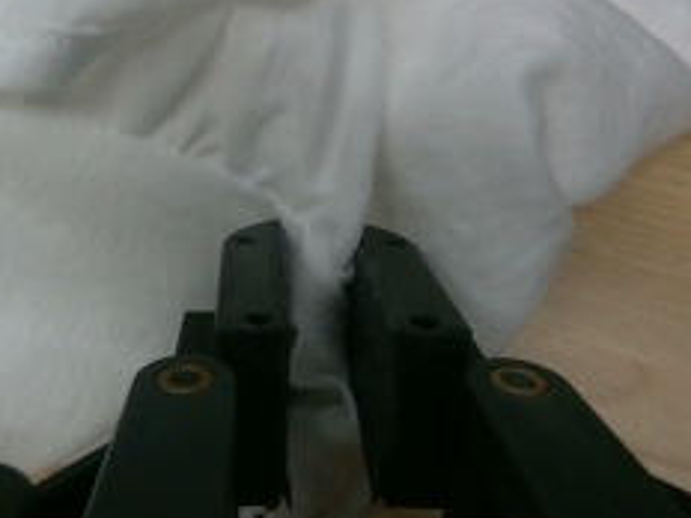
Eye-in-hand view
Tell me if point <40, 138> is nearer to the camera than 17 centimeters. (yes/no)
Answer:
Yes.
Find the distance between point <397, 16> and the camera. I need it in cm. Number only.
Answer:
12.6
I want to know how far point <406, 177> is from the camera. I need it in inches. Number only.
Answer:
4.3
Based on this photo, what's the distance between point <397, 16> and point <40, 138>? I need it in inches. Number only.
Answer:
2.8
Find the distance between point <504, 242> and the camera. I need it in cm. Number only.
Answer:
10.4
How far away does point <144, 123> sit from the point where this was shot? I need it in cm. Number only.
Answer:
11.0
